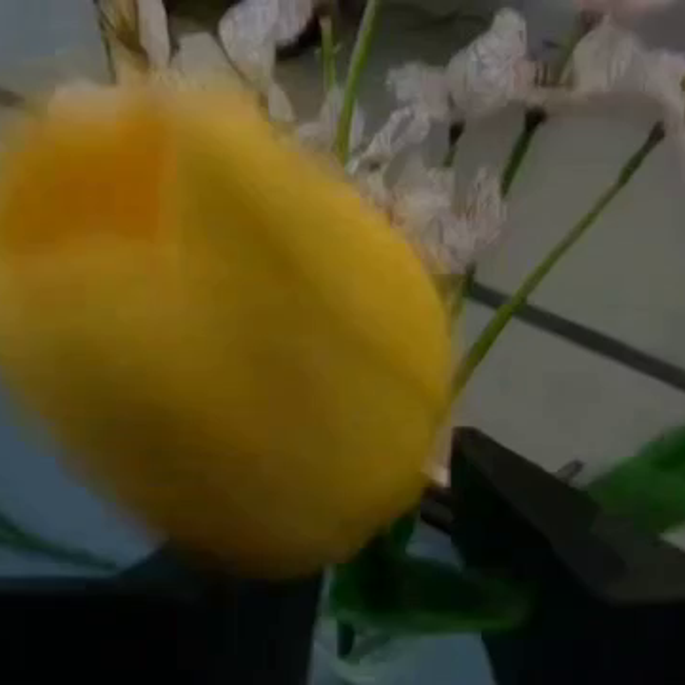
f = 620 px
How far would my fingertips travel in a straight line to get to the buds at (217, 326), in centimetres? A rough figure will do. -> 6
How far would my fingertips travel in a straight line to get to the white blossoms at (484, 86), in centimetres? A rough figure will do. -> 7
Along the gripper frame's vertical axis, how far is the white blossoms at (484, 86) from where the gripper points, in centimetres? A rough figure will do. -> up 6
